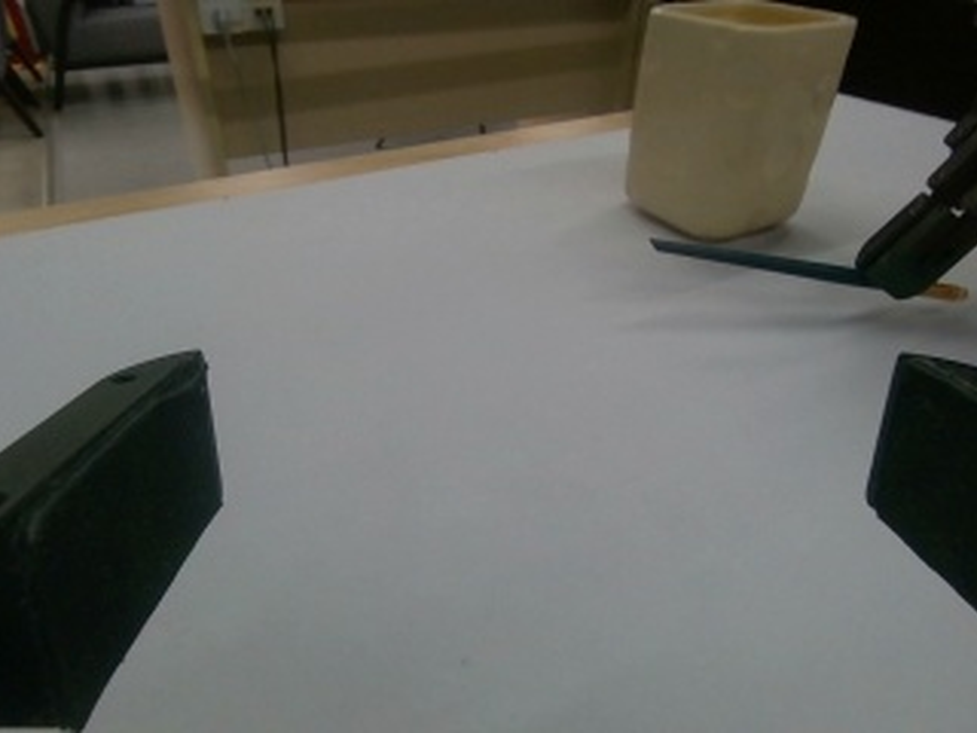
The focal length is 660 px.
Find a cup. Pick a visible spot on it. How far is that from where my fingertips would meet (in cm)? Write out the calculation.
Where the fingertips would meet: at (533, 404), depth ≈ 11.2 cm
Cup: at (746, 56), depth ≈ 30.8 cm
Ahead = object depth − fingertip depth = 30.8 − 11.2 = 19.6 cm
Right of the fingertips ≈ 11.9 cm
Down from the fingertips ≈ -15.1 cm
Straight-line distance = √(ahead² + right² + down²) = √(19.6² + 11.9² + (-15.1)²) = 27.5 cm
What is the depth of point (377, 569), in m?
0.193
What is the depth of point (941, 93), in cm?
91.3
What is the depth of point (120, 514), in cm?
7.0
